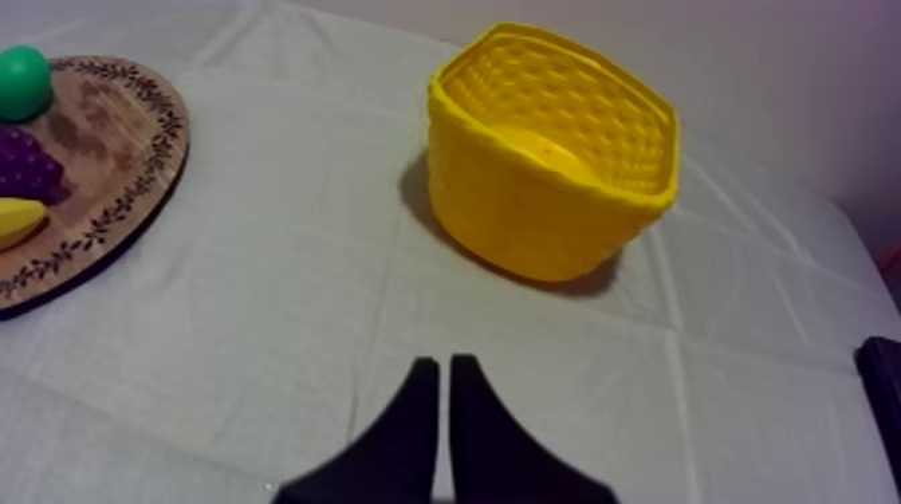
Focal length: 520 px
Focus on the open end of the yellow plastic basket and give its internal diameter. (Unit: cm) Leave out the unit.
21.2

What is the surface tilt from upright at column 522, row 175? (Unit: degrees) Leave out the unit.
6

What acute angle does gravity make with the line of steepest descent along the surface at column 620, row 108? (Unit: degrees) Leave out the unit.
5

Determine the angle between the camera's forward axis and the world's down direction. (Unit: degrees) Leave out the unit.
45

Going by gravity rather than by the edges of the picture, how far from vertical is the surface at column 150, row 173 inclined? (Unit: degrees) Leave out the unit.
84

